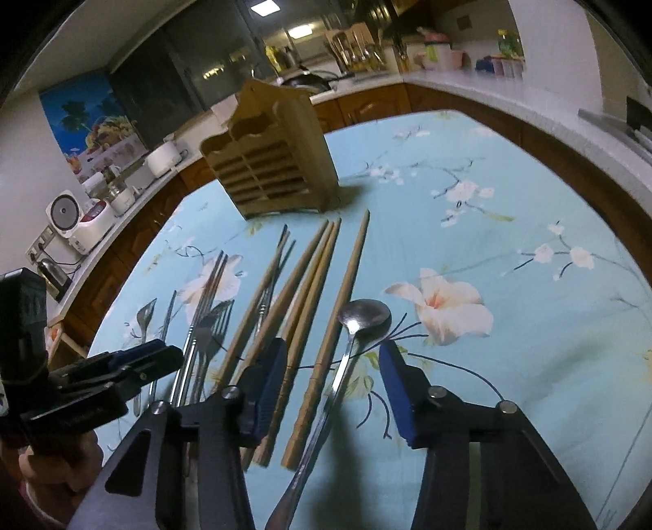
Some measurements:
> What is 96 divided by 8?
96 divided by 8 is 12.
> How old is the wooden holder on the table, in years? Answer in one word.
Unknown
> How far from the camera would you say the bamboo chopstick at (346, 294) is? No need to be exact. Answer in a sentence.
The estimated depth of the bamboo chopstick at (346, 294) from the camera is 189 millimeters.
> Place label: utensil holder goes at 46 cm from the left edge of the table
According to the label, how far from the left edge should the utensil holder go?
46 cm
> Find the distance between the spot at pixel (132, 370) and the camera. No need to be exact. Answer in a sentence.
By my estimate, the spot at pixel (132, 370) is 119 millimeters from the camera.
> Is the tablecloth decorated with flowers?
Yes, the light blue tablecloth has flowers printed on it.
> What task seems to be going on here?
Someone seems to be using a hand-held gripper to pick up or sort cutlery and chopsticks on a table.
